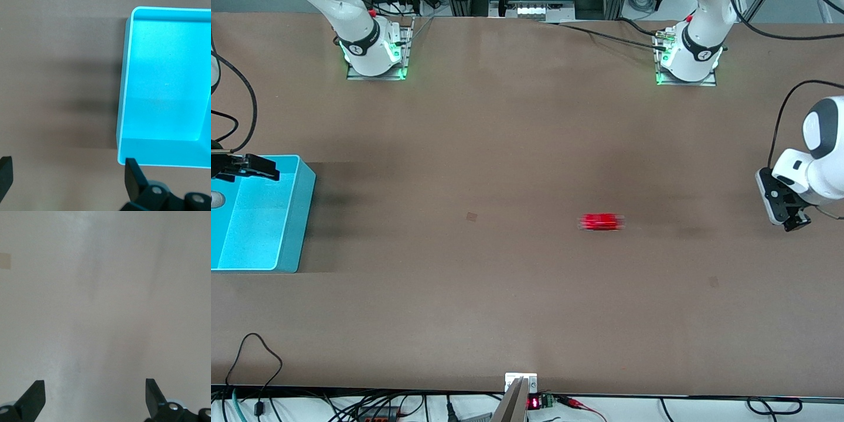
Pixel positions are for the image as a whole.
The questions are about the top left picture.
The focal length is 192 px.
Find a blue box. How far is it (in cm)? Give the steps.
Location: (122, 122)
Opposite edges: (176, 166), (183, 8)
Apparent size = √((183 - 176)² + (166 - 8)²) = 158 px
True size ≈ 32.2 cm
Distance = focal length · true size / apparent size = 192 · 32.2 / 158 = 39.1 cm
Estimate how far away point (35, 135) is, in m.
0.518
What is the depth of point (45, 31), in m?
0.440
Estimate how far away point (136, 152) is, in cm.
45.5
